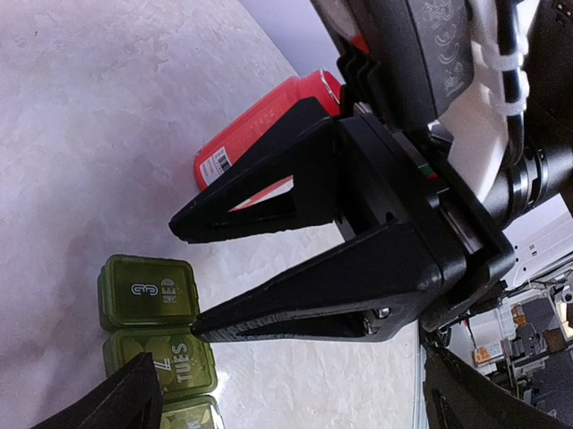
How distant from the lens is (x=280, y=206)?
0.138 metres

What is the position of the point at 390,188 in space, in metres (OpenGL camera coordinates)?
(0.031, 0.008, -0.092)

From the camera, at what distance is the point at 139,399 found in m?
0.079

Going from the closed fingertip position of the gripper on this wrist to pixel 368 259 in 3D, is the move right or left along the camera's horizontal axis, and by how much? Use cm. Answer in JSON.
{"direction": "right", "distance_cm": 2.1}

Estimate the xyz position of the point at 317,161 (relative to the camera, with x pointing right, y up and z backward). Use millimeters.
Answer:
(11, 21, -120)

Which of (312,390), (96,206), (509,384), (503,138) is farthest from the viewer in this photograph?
(509,384)

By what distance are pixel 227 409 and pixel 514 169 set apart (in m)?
0.176

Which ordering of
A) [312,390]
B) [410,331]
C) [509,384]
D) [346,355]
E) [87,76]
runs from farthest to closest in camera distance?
[509,384] > [410,331] > [346,355] > [312,390] > [87,76]

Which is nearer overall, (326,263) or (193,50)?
(326,263)

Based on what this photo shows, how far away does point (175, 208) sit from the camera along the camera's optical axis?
17.7cm

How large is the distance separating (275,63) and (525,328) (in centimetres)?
416.9

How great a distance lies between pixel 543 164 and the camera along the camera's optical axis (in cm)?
10.9

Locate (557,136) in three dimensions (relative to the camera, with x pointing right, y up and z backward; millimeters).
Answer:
(125, 37, -106)

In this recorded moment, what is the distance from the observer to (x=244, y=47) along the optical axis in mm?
368

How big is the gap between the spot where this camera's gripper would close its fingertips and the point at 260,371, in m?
0.090

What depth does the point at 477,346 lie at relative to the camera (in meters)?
0.741

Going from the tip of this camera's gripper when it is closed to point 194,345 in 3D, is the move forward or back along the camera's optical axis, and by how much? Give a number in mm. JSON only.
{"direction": "forward", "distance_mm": 21}

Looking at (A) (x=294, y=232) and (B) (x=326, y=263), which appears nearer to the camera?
(B) (x=326, y=263)

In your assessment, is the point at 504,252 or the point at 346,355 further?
the point at 346,355

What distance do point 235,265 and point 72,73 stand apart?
160mm

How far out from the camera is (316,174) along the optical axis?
125 millimetres

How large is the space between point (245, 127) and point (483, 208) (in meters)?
0.133

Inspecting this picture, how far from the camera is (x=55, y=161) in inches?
4.87

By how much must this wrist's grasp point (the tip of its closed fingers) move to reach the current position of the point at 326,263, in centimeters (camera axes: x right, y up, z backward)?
(1.0, 3.7, 0.7)

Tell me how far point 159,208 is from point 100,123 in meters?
0.062

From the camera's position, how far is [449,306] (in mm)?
89

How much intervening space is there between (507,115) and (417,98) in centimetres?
2.6
